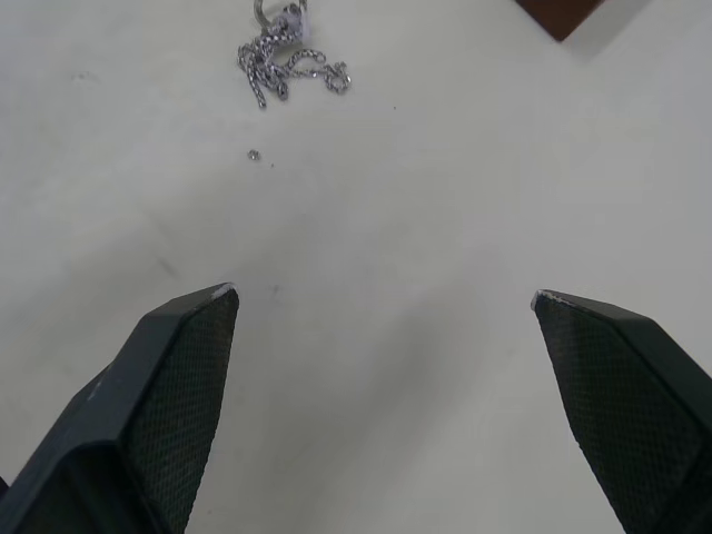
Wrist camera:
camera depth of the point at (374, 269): 15.2 centimetres.
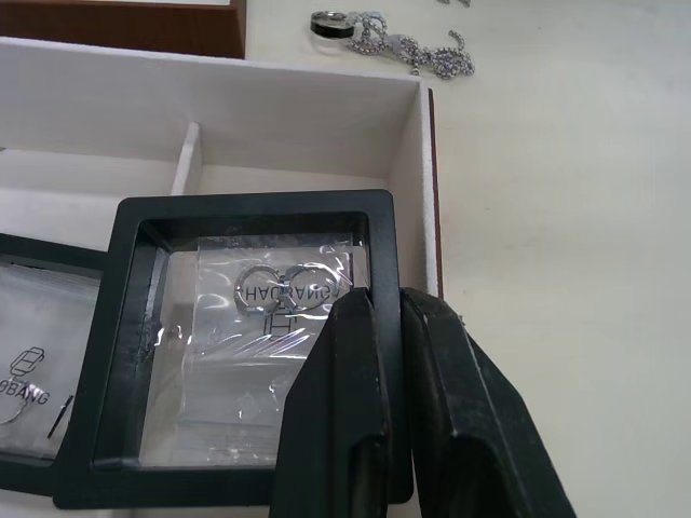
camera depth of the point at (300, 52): 21.1 centimetres.
